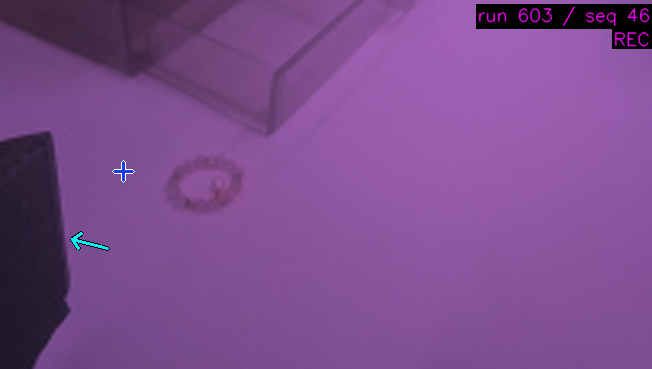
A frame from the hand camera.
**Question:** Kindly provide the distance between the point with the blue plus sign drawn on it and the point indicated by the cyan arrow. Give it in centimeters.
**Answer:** 3.4

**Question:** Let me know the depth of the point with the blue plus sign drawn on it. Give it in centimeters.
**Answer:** 25.8

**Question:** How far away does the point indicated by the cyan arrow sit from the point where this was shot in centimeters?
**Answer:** 23.5

